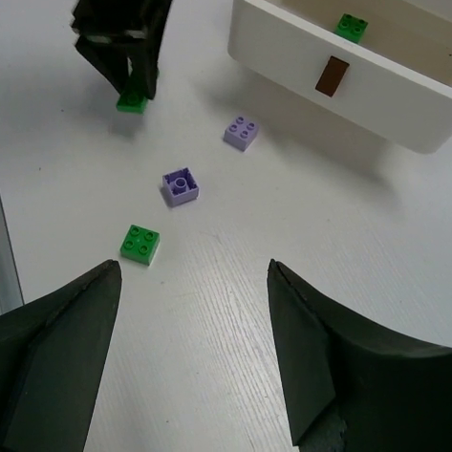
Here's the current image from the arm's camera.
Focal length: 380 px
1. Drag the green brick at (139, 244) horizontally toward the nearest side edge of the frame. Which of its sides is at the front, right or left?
left
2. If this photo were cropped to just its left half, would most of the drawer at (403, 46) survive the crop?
no
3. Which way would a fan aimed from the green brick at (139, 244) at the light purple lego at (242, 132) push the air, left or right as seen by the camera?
right
